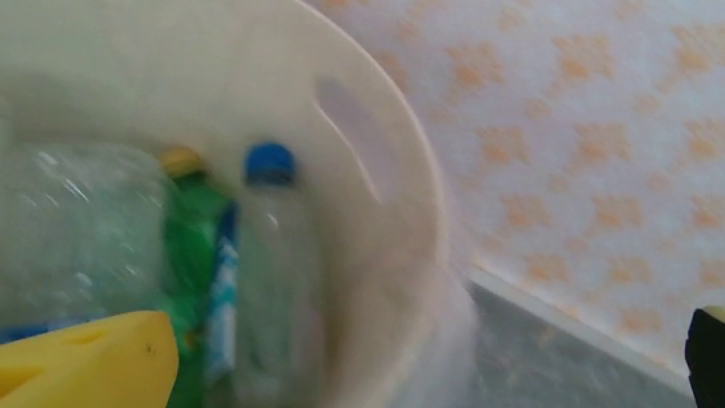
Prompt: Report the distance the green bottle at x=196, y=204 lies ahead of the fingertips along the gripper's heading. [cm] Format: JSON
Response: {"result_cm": 21.6}

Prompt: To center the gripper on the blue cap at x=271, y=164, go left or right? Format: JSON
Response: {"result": "left"}

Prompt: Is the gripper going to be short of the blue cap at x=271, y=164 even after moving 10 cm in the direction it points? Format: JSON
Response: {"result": true}

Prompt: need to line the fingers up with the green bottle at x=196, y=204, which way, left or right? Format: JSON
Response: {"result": "left"}

